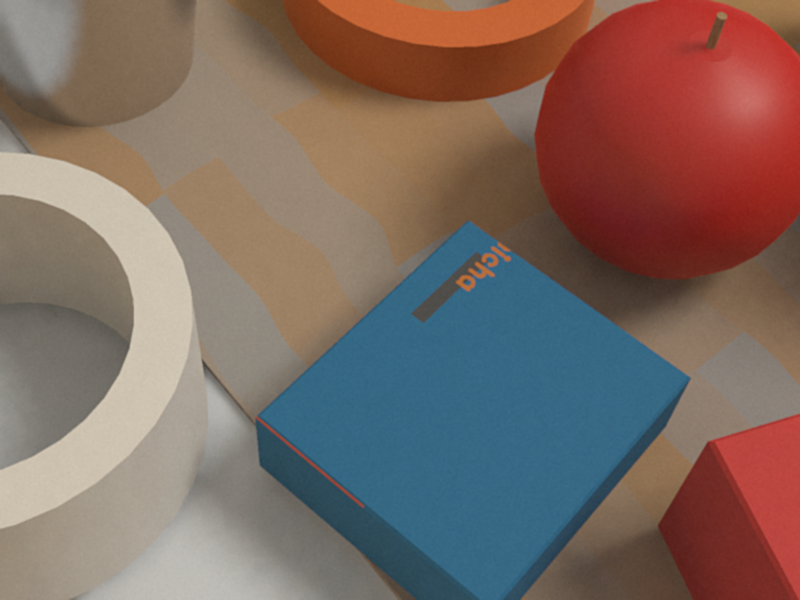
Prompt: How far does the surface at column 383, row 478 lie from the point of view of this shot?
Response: 27.9 cm from the camera.

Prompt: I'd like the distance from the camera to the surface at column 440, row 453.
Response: Maybe 28.3 cm.

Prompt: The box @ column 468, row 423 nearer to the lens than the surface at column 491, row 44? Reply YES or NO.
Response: YES

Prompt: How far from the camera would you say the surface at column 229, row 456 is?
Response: It's roughly 31.3 cm from the lens.

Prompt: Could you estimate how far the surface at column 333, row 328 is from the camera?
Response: Roughly 33.3 cm.

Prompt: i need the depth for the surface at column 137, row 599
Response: Its depth is about 29.1 cm.

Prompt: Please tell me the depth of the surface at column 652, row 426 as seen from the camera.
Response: 29.6 cm.

